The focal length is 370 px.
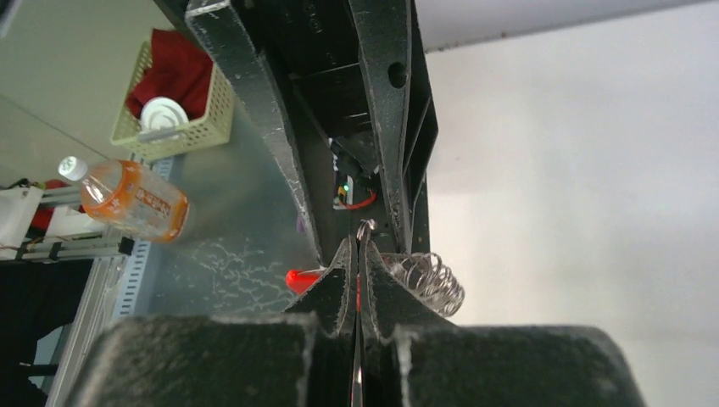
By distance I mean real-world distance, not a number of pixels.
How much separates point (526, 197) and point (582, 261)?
109 millimetres

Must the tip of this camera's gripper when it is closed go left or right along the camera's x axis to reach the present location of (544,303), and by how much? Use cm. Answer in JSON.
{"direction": "right", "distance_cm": 23.1}

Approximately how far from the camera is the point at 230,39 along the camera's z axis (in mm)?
135

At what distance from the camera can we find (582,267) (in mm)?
463

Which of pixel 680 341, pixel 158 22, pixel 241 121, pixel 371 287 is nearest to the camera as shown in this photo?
pixel 371 287

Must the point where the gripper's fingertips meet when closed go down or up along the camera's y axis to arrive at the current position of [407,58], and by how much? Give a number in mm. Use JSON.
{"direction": "up", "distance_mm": 71}

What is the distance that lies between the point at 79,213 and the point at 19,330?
0.25 metres

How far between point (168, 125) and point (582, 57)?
741 mm

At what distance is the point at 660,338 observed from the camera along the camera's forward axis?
0.41 m

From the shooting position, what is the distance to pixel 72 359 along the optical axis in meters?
0.60

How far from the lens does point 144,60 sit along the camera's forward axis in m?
0.76

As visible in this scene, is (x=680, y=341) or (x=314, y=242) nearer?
(x=314, y=242)

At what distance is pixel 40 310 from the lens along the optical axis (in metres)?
0.72

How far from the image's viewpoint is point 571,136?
537 millimetres

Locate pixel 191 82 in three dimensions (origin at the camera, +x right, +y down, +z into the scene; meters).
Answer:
(-0.350, -0.247, 0.742)

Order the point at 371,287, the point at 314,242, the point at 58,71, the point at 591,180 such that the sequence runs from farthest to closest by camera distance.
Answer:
the point at 58,71 → the point at 591,180 → the point at 314,242 → the point at 371,287

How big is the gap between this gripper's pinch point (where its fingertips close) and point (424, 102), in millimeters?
78

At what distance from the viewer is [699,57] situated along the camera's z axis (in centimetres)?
53.6

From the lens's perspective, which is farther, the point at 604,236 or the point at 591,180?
the point at 591,180

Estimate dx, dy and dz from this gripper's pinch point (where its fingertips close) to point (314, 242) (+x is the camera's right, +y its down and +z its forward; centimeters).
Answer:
(-2.0, 0.1, 1.7)

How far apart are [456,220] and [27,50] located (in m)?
1.29

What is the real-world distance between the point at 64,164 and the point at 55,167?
1.35 metres

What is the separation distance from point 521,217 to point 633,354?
0.660 ft

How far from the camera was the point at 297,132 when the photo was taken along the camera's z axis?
0.522 ft

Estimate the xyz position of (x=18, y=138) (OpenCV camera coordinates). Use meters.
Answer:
(-1.305, -0.247, 1.371)

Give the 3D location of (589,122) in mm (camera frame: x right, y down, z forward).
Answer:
(338, -121, 539)

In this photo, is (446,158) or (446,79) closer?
(446,158)
